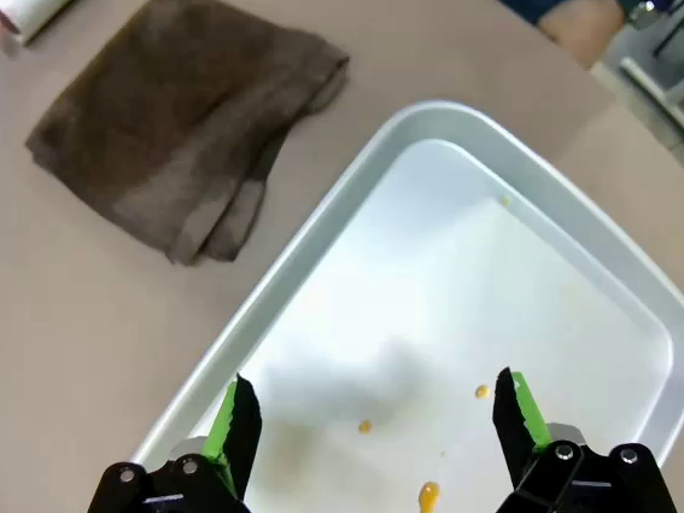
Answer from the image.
Question: depth from camera for the tray near (x=437, y=110)
Use mm. Answer in JSON.
Answer: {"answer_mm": 252}

Question: Measure the straight-line distance from the tray near (x=437, y=110) to the spot at pixel (x=387, y=92). Use mm. Answer in JSON.
Answer: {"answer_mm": 43}

Question: What is the distance between the camera and the spot at pixel (x=389, y=503) in mm? Answer in JSON.
Answer: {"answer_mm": 234}

Question: What's the distance from my viewpoint to the spot at pixel (x=237, y=227) in mm? Answer in JSON.
Answer: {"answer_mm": 244}

